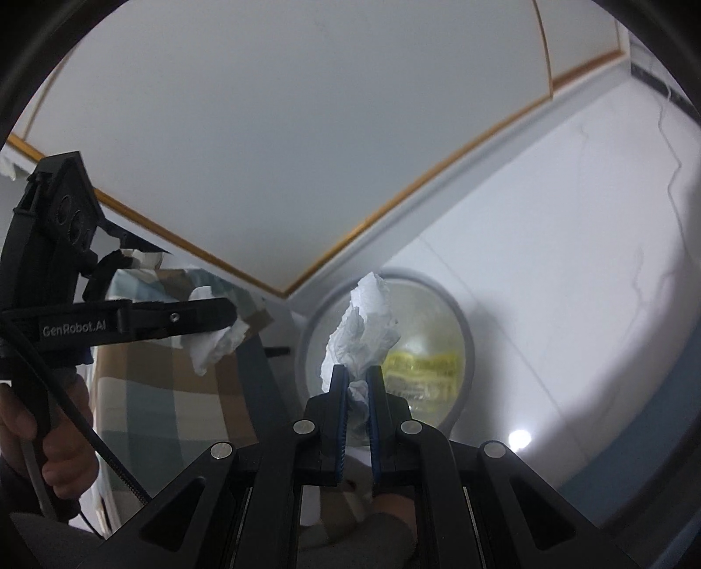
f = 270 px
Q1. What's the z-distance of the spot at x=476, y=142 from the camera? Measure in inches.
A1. approximately 16.4 in

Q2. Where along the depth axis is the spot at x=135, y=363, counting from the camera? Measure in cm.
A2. approximately 23.3 cm

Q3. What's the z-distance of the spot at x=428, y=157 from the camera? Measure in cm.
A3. approximately 41.0 cm

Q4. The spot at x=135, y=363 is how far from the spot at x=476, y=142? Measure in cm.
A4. approximately 64.9 cm

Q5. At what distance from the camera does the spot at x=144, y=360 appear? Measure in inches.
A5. approximately 9.7 in

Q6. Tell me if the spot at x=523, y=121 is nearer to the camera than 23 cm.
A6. no

